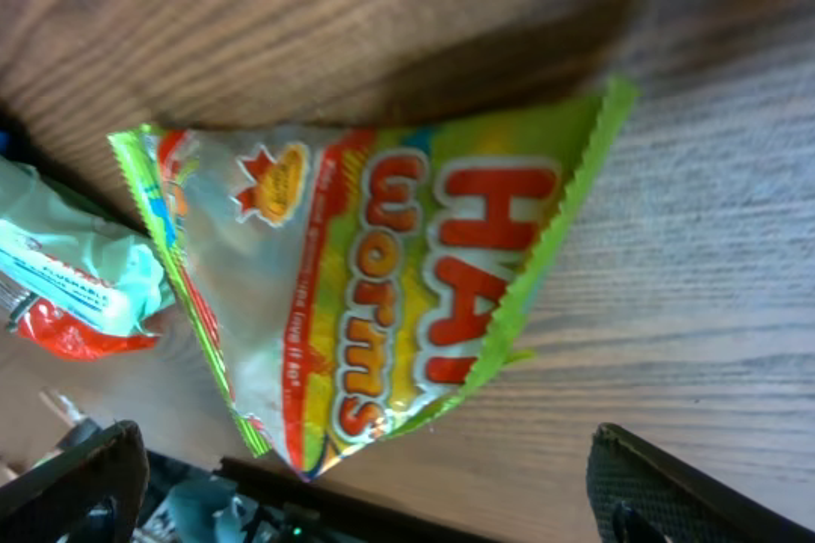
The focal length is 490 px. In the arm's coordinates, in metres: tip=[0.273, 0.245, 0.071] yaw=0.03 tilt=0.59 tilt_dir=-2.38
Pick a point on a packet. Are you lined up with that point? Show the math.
Packet: pixel (356, 242)
Going straight down, the gripper lands at: (405, 368)
Error right in the image: about -0.023 m
Error up in the image: about 0.012 m
Image right, in the arm's axes = (cos(yaw), sin(yaw)) = (cos(0.03), sin(0.03)) = (1.000, 0.030)
Image up, in the arm's axes = (-sin(yaw), cos(yaw)) = (-0.030, 1.000)
Move = error right * image right + error up * image up = -0.023 * (1.000, 0.030) + 0.012 * (-0.030, 1.000) = (-0.023, 0.011) m
Target = tip + move = (0.273, 0.245) + (-0.023, 0.011) = (0.250, 0.256) m
Distance to move = sqrt((-0.023)^2 + 0.011^2) = 0.025 m
Lined up (within 0.02 m)? 0.025 >= 0.02, so no
